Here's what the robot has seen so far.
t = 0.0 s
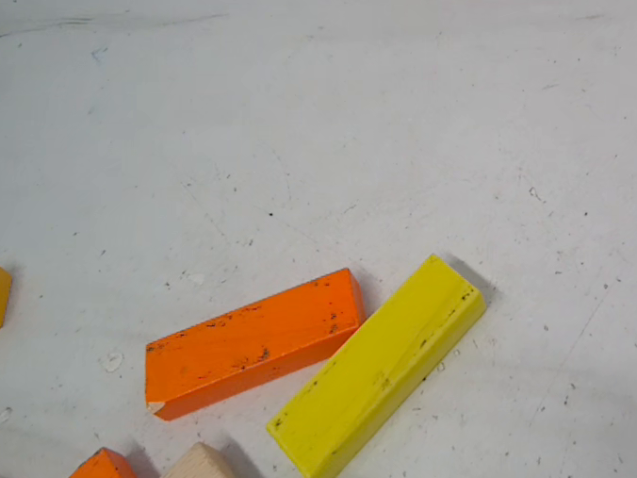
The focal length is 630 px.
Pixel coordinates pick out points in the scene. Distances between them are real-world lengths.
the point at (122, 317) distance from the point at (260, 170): 9 centimeters
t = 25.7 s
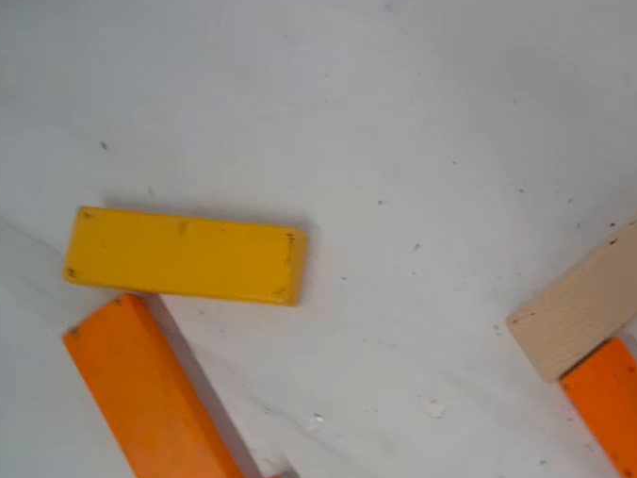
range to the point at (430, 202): 27 centimeters
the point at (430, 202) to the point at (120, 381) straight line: 14 centimeters
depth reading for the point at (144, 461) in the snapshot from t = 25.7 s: 27 centimeters
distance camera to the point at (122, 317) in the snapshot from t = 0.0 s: 33 centimeters
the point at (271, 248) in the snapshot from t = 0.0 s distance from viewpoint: 31 centimeters
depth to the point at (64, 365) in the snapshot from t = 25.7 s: 30 centimeters
